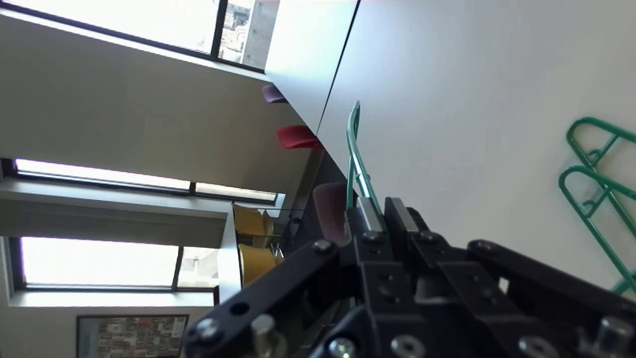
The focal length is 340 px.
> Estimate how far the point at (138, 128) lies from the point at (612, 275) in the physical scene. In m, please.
3.33
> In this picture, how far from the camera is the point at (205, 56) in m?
3.15
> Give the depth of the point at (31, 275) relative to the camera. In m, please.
3.84
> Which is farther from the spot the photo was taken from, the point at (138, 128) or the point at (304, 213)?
point at (304, 213)
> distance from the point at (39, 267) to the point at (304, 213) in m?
3.07
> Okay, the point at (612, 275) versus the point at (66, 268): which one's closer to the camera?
point at (612, 275)
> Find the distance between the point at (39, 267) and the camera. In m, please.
3.82
